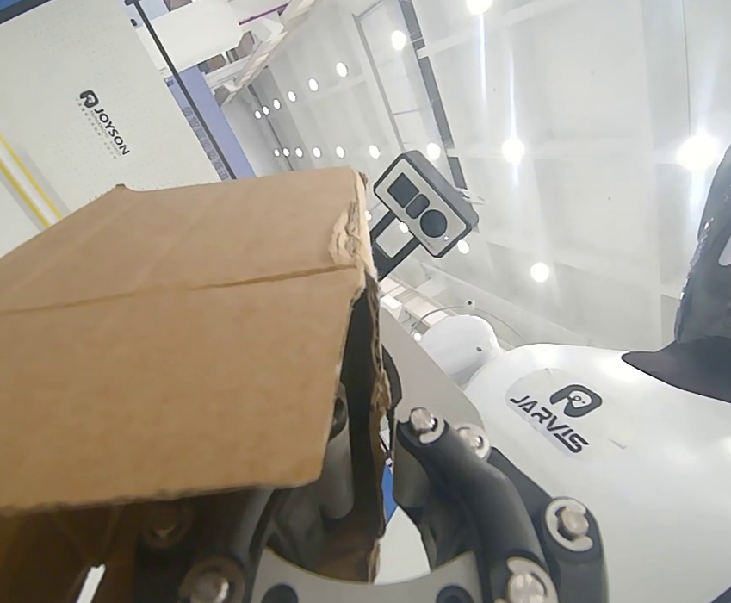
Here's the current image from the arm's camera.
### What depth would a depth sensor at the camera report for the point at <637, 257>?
4.4 m

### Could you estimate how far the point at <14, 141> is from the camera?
2.4 m

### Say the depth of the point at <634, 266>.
4.4 m

